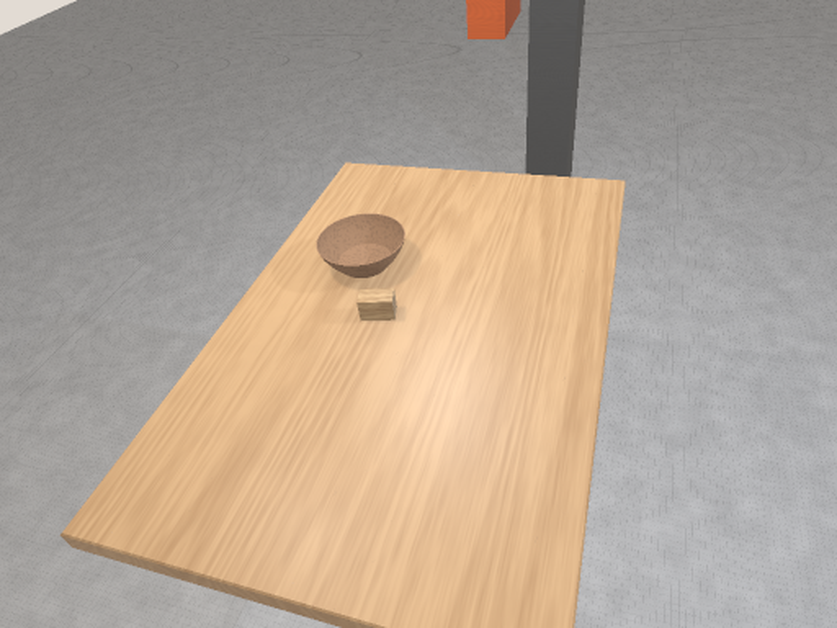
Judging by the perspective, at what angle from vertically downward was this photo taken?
48 degrees

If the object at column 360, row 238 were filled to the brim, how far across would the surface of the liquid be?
0.129 m

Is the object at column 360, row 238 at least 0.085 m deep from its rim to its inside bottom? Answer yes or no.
no

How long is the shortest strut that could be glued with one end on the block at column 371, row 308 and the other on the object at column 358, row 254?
0.039 m

